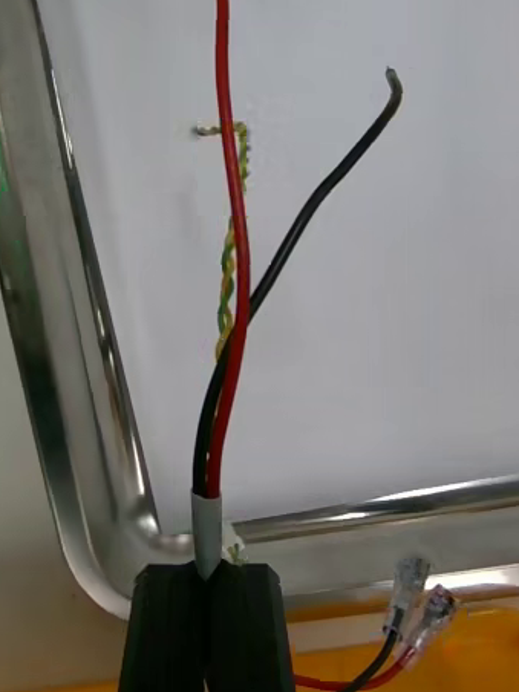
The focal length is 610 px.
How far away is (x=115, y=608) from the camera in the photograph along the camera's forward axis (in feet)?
0.70

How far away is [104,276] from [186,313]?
0.105ft

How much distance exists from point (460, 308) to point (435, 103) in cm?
7.1

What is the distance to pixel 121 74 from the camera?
194 millimetres

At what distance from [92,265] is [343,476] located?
0.12m

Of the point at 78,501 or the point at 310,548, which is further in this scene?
the point at 310,548

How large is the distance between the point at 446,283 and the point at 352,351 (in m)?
0.04

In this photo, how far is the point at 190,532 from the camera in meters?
0.24

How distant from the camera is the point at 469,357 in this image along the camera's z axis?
0.732 ft

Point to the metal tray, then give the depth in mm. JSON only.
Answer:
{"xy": [25, 259], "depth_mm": 182}

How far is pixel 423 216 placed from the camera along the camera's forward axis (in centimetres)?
21.0

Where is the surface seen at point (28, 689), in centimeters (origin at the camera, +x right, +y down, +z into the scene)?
(-9.7, 14.3, 25.7)

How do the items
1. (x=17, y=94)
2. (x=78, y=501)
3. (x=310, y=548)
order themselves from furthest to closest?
1. (x=310, y=548)
2. (x=78, y=501)
3. (x=17, y=94)

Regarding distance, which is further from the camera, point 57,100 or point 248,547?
point 248,547

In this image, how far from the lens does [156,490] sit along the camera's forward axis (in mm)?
233

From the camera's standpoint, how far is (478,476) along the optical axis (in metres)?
0.24

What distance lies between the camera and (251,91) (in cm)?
19.7

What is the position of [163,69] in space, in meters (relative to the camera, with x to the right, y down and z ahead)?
(-0.032, -0.093, 0.194)
